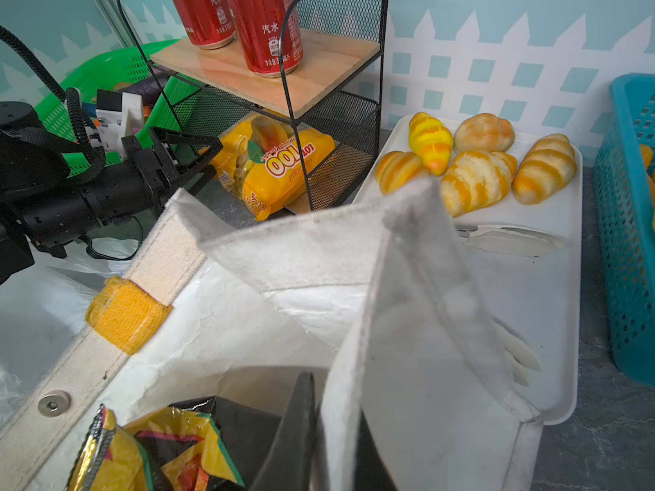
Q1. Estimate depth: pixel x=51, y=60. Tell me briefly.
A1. Measured from the camera, pixel x=51, y=60 is 54.5 centimetres away.

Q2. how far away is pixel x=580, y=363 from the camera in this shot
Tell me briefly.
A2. Along the camera's viewing axis, pixel x=580, y=363 is 26.7 centimetres out.

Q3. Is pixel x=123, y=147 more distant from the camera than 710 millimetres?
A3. No

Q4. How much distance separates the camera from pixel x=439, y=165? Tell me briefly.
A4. Relative to the camera, pixel x=439, y=165 sits at a depth of 39.3 centimetres.

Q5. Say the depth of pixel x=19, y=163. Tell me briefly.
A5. Along the camera's viewing axis, pixel x=19, y=163 is 22.2 centimetres out.

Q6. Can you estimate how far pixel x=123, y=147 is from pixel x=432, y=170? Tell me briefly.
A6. Pixel x=432, y=170 and pixel x=123, y=147 sit about 38.6 centimetres from each other.

